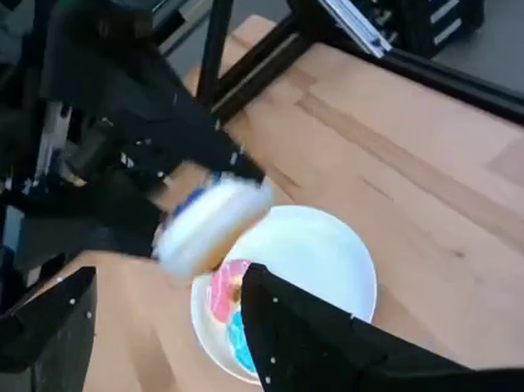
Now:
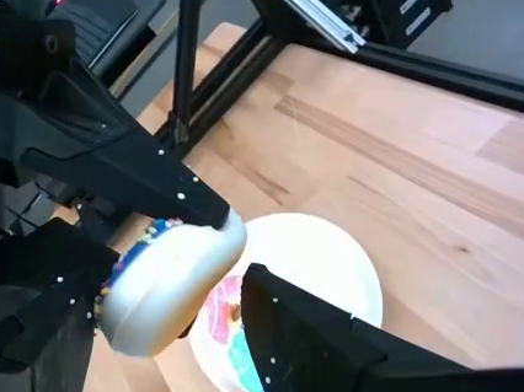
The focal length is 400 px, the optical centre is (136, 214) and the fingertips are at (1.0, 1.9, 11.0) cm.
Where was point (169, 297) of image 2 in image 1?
[210, 237]
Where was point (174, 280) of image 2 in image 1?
[217, 223]
